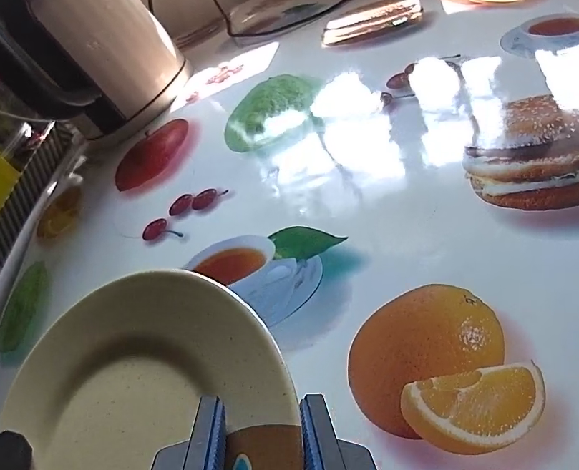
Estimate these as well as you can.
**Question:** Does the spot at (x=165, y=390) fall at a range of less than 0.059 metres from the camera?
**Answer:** No.

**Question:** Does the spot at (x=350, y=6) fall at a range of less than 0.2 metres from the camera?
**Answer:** No.

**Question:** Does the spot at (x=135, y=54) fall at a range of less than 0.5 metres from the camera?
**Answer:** Yes.

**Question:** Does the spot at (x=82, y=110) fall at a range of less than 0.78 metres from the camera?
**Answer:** Yes.

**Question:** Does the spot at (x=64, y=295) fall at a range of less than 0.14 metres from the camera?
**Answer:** No.

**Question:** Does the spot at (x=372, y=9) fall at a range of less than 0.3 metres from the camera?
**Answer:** No.

